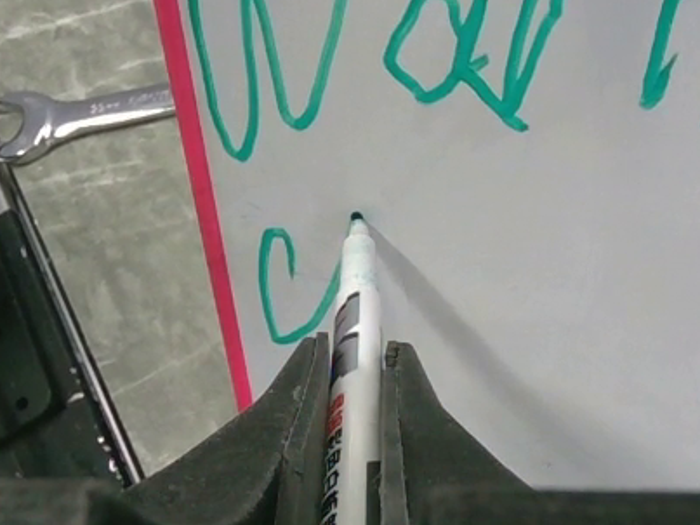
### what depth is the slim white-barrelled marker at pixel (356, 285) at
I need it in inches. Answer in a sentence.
Seen from the camera, the slim white-barrelled marker at pixel (356, 285) lies at a depth of 6.3 in.

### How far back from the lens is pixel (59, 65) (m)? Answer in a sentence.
The estimated depth of pixel (59, 65) from the camera is 0.443 m.

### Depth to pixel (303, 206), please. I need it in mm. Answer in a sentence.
From the viewpoint of this photo, pixel (303, 206) is 197 mm away.

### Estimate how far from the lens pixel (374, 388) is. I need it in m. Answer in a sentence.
Pixel (374, 388) sits 0.125 m from the camera.

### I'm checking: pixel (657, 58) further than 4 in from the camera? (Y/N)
Y.

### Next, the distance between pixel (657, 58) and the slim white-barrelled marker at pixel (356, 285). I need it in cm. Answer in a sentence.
Going straight from pixel (657, 58) to the slim white-barrelled marker at pixel (356, 285) covers 7.8 cm.

